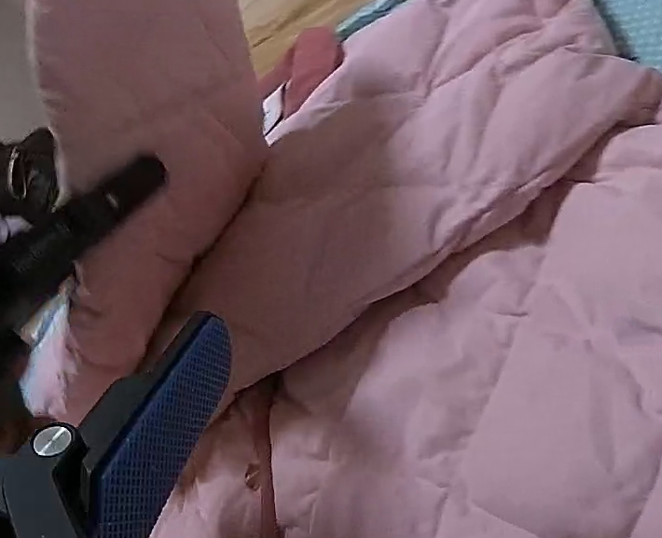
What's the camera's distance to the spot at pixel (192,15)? 9.3 inches
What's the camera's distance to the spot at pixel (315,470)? 10.0 inches
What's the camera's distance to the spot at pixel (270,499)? 10.6 inches
